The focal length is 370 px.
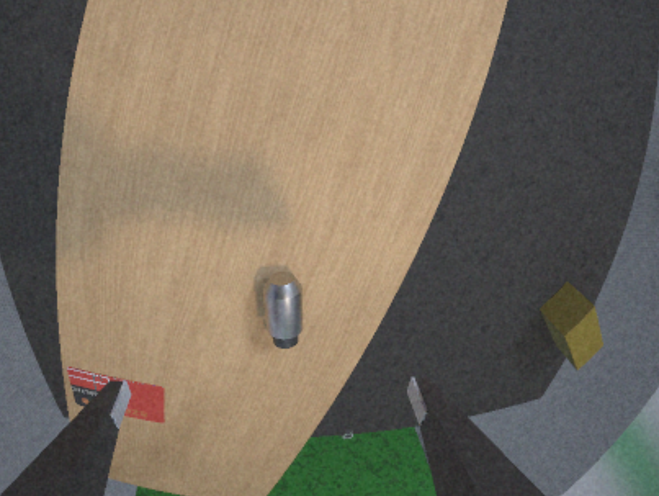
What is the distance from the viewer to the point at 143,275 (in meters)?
0.211

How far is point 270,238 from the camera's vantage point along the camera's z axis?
21.5 centimetres

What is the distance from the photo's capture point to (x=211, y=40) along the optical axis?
0.515 feet

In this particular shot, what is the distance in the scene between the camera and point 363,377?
28.9 cm

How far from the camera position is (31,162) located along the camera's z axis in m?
0.162

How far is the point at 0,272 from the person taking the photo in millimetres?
1000

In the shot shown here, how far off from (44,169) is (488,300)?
325mm

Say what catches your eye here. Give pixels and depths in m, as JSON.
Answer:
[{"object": "block", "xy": [573, 324], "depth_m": 0.262}, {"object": "plug", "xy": [283, 308], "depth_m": 0.211}, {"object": "card", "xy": [139, 405], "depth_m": 0.266}]

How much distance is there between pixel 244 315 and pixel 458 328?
0.554ft

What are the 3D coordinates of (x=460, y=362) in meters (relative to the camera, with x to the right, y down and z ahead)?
(0.118, 0.101, 0.305)

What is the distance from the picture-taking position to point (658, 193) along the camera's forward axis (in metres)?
1.461

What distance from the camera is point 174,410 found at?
275 mm

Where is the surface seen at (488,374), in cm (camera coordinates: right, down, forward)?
(15.7, 12.2, 32.5)
